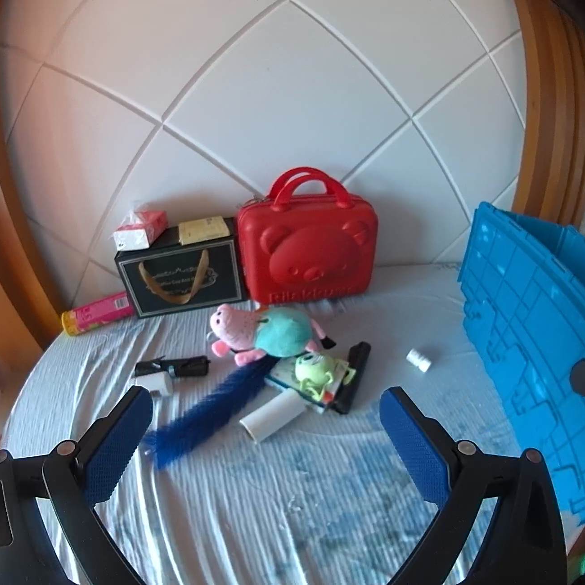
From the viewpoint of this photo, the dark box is 23 inches away.
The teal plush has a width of 4 inches.
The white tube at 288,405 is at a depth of 17 inches.
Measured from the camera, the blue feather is 15 inches away.
